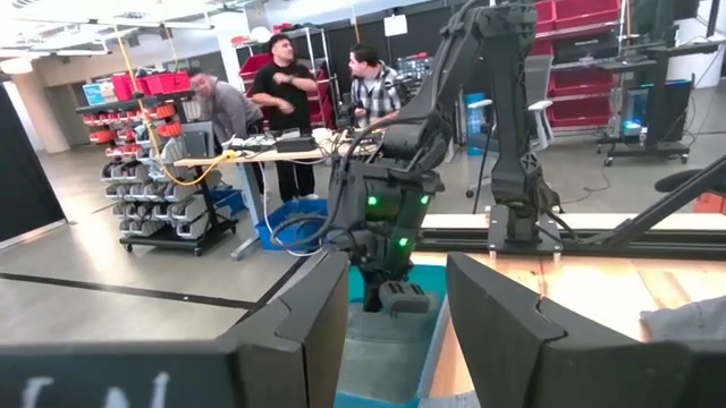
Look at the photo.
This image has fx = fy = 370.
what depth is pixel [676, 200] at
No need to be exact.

About 56cm

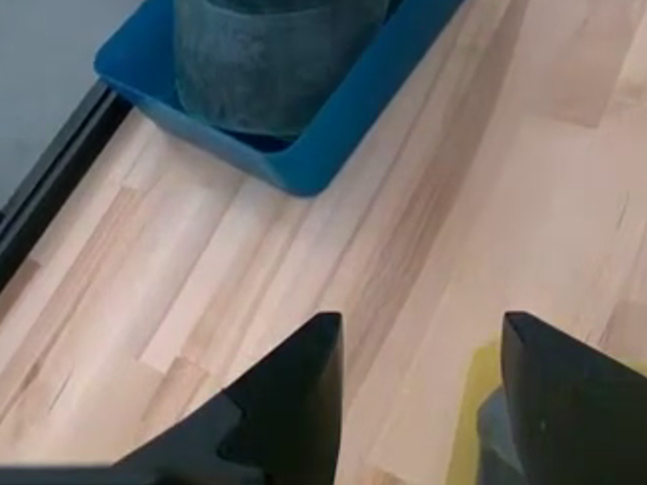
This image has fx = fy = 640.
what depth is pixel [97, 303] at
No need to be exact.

About 44cm

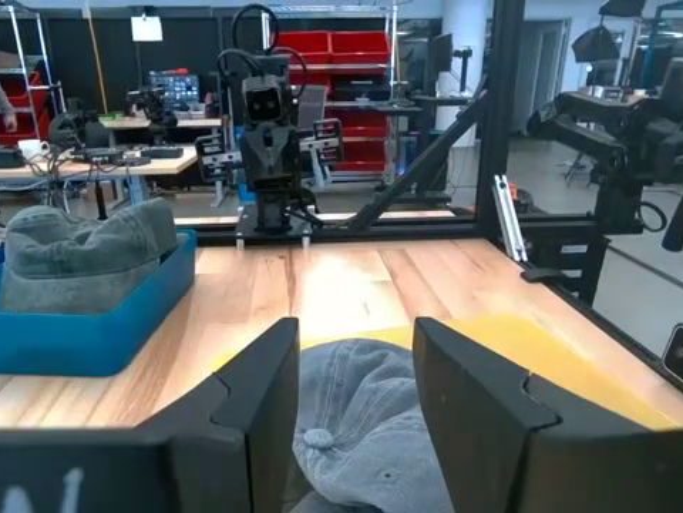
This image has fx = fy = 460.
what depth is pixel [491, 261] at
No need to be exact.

About 70cm

